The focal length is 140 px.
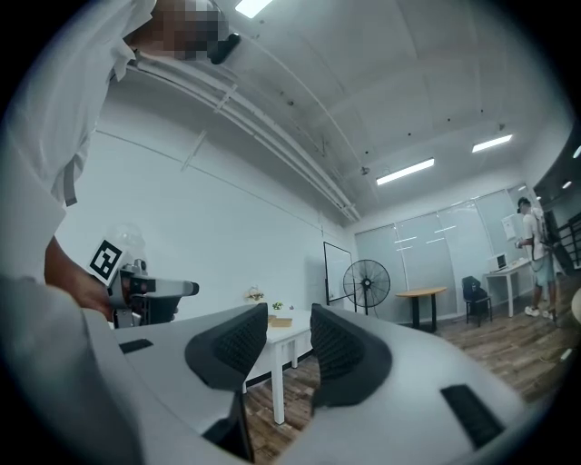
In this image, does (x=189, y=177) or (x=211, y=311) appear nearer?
(x=211, y=311)

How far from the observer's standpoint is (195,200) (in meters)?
1.153

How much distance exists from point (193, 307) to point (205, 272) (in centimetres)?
32.0

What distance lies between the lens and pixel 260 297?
4.215 ft

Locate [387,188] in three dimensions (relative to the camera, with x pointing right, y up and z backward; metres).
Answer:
(2.810, 1.398, -3.513)

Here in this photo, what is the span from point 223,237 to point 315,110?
268.6cm

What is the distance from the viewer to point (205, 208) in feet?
4.005

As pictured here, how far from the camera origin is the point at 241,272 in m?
1.349

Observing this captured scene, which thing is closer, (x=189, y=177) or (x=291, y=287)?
(x=189, y=177)

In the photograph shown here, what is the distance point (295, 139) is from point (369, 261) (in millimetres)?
2775

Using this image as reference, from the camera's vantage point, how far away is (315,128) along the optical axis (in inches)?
94.34

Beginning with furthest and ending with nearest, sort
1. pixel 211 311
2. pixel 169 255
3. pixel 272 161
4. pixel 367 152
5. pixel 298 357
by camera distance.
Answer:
pixel 367 152 → pixel 272 161 → pixel 298 357 → pixel 211 311 → pixel 169 255

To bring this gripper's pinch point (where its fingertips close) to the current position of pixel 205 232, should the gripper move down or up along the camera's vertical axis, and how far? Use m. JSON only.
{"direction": "up", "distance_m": 0.085}

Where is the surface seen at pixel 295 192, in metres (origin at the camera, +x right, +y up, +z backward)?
(0.056, 0.835, -2.583)

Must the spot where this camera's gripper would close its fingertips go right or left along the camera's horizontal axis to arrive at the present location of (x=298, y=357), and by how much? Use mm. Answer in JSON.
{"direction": "right", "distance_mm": 86}

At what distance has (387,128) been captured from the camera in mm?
2164

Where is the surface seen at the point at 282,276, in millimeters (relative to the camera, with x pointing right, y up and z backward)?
(-129, -543, -1773)

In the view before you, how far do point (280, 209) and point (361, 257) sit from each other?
2.791 m

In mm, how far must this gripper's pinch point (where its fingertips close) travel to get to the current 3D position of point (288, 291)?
1813

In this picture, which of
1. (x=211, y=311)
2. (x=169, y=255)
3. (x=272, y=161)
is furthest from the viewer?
(x=272, y=161)

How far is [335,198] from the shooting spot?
2.899 metres

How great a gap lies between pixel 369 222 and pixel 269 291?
349.3 centimetres

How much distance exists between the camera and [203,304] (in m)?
0.987

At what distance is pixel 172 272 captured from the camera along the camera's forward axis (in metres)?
0.874

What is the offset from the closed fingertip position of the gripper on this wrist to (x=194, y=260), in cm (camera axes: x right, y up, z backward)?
(-83.9, -16.1, -93.1)

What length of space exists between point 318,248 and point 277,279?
4.052ft
